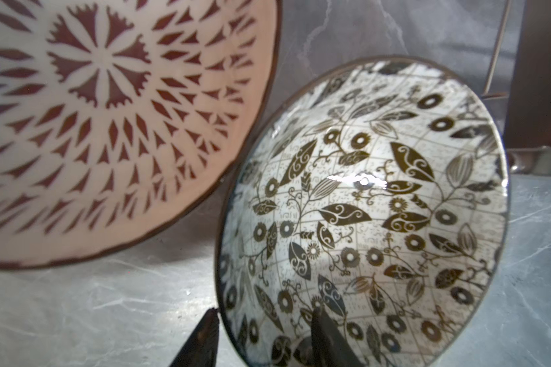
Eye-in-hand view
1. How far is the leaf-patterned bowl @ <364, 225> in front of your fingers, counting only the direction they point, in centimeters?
Approximately 4.1 centimeters
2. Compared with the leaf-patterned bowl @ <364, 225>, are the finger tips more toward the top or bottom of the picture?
Bottom
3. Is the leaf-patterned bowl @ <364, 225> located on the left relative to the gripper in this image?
No
